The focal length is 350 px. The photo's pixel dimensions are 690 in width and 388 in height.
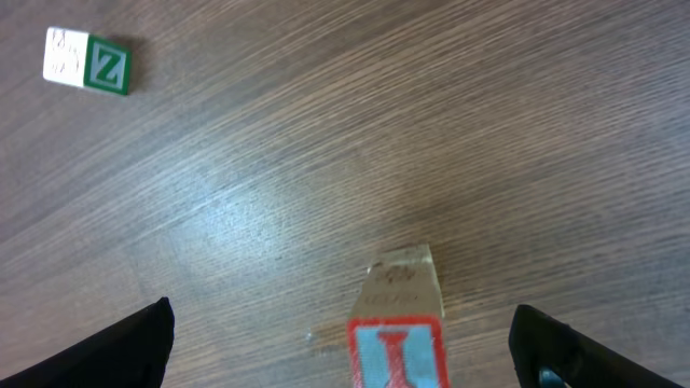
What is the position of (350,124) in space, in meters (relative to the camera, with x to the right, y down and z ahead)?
(0.005, -0.039, 0.199)

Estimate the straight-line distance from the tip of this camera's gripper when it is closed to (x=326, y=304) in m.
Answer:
0.117

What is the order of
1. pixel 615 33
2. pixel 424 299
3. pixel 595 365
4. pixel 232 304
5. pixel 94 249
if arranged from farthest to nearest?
1. pixel 94 249
2. pixel 232 304
3. pixel 615 33
4. pixel 424 299
5. pixel 595 365

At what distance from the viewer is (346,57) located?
0.198 metres

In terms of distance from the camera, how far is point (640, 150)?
0.547 feet

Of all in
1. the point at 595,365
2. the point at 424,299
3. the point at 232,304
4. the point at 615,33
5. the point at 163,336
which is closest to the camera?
the point at 595,365

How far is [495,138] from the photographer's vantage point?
0.594 ft

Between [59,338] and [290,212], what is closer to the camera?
[290,212]

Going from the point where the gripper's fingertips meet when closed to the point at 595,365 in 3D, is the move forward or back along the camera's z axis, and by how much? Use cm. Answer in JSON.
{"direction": "back", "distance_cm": 3.1}

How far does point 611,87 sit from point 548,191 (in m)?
0.057

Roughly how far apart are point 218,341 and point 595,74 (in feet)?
0.859

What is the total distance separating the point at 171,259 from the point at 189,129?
0.282ft

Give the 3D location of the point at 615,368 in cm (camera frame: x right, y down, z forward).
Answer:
(4.8, 3.1, 6.1)

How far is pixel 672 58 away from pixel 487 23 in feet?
0.277

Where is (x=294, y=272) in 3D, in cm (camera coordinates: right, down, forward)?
(-2.8, 4.8, 21.0)

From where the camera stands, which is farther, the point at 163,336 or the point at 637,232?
the point at 637,232

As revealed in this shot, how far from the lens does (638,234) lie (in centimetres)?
16.9

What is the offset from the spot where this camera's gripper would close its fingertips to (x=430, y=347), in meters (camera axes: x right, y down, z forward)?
(0.027, 0.012, 0.010)

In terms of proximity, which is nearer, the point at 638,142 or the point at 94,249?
the point at 638,142

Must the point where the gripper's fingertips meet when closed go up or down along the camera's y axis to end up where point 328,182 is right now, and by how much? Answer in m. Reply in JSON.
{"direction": "up", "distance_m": 0.041}

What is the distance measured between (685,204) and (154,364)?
22.6 cm

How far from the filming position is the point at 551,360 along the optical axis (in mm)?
76

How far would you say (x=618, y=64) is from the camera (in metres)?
0.167

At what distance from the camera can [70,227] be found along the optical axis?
250 millimetres

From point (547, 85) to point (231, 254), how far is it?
201 millimetres

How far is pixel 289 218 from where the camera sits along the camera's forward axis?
0.210 meters

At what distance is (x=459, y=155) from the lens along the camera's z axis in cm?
18.5
